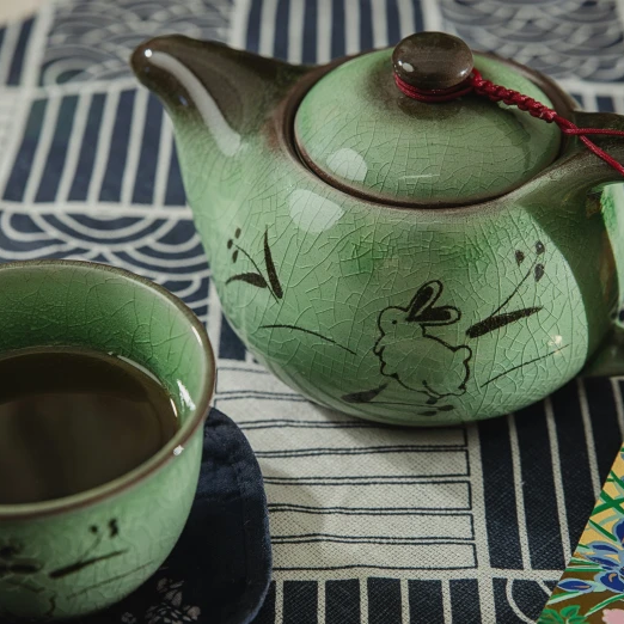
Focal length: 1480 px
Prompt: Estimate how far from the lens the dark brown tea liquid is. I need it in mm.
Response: 365 millimetres

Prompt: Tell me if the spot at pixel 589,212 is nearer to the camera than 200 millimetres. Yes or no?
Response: no

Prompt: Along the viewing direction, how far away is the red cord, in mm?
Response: 390 millimetres

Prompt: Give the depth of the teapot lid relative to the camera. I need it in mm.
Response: 385 millimetres

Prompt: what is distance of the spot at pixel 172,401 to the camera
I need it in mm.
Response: 374 millimetres

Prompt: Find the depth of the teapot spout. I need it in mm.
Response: 419 millimetres

